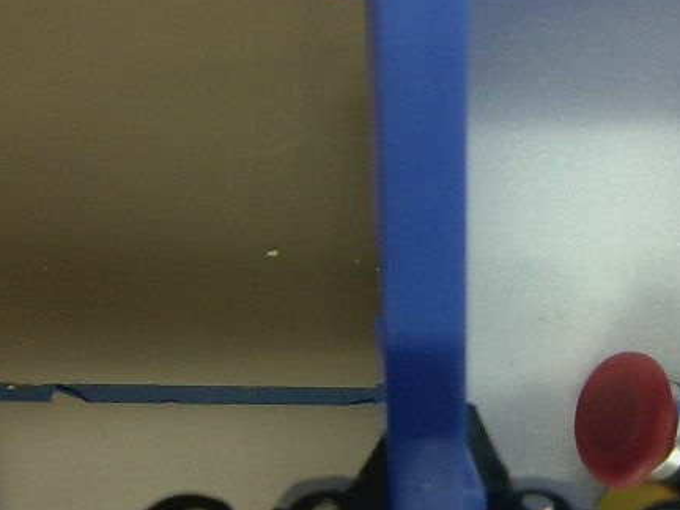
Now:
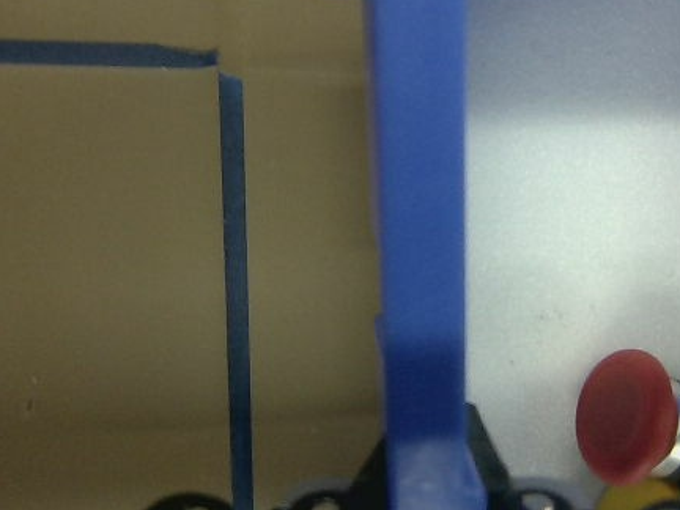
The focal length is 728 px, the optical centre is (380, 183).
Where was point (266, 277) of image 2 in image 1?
out of view
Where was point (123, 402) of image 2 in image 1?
out of view
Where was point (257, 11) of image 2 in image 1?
out of view
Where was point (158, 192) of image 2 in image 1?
out of view
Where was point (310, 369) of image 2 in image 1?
[43, 203]
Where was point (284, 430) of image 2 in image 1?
[17, 268]
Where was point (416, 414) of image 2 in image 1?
on the gripper
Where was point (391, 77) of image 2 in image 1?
moved
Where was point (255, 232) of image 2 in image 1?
out of view
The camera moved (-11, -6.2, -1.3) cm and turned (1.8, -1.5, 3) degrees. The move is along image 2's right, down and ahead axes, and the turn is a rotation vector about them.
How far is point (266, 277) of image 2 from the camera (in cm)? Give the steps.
In image 1: out of view, so can't triangulate
Estimated depth: about 33.4 cm
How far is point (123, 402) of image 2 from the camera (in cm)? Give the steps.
In image 1: out of view, so can't triangulate
Estimated depth: about 34.1 cm
